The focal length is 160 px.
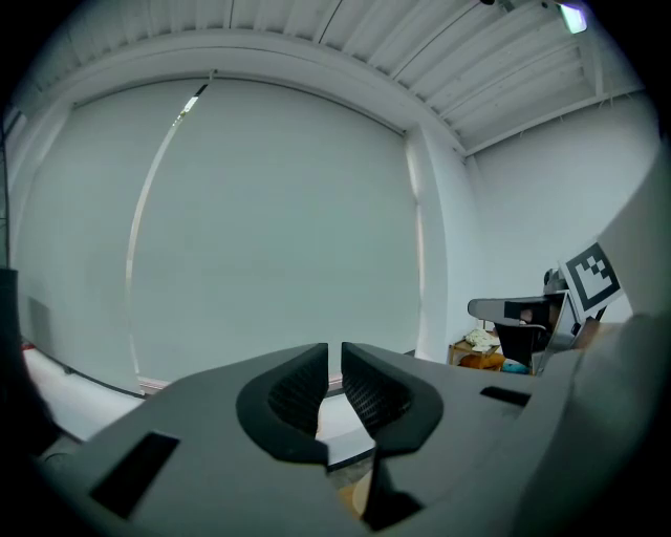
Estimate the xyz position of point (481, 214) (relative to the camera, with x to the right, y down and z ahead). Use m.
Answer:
(1.935, -0.701, 1.629)

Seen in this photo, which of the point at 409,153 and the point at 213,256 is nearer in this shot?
the point at 213,256

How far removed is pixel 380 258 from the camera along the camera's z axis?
112.3 cm

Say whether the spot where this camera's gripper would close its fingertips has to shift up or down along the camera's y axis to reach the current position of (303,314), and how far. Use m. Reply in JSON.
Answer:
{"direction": "down", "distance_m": 0.217}

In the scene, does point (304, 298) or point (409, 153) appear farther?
point (409, 153)

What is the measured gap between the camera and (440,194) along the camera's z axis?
1191mm

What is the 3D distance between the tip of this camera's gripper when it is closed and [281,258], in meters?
0.799

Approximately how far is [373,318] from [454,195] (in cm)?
146.7

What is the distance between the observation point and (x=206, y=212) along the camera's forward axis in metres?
0.675

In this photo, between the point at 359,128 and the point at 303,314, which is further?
the point at 359,128

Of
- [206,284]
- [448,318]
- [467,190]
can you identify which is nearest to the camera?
[206,284]

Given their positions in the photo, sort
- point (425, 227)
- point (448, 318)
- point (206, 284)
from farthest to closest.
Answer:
point (425, 227) > point (448, 318) > point (206, 284)

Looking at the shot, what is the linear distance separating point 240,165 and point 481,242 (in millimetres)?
2539

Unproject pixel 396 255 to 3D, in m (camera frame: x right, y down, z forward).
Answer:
(0.468, -0.089, 1.198)

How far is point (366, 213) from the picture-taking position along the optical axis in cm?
110.2

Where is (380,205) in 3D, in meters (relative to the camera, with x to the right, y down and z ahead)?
(0.334, -0.482, 1.167)

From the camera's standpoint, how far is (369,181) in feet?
3.750

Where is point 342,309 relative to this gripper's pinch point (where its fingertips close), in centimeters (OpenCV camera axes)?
(2.4, 21.8, 86.1)

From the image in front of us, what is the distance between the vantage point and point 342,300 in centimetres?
97.5

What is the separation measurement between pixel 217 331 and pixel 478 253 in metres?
2.459

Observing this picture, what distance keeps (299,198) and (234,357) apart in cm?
97.1

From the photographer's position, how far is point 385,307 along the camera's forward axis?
1.117 m

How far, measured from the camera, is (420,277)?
1299 mm

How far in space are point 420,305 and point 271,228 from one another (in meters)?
1.313

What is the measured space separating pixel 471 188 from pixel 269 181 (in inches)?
95.10

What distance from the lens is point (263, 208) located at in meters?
0.810

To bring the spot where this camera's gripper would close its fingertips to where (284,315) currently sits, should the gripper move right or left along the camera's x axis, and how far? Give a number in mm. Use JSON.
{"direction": "left", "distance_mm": 296}
